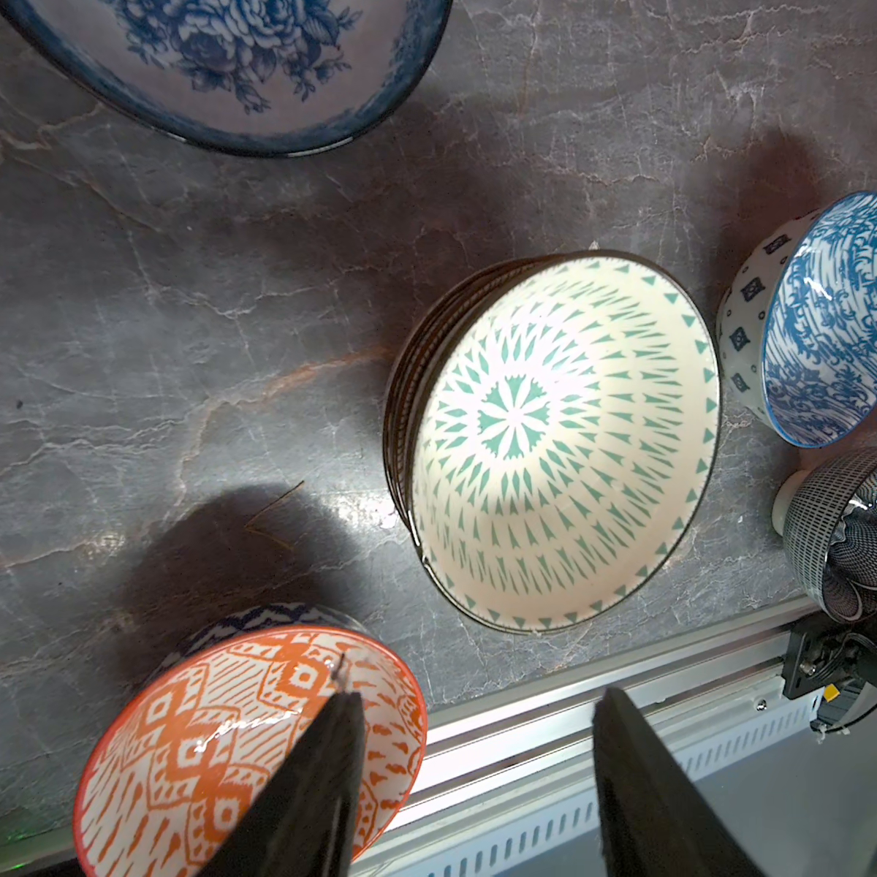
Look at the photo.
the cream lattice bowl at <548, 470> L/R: right
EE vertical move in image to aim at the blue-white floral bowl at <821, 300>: up
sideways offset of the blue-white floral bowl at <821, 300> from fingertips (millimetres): 204 to the right
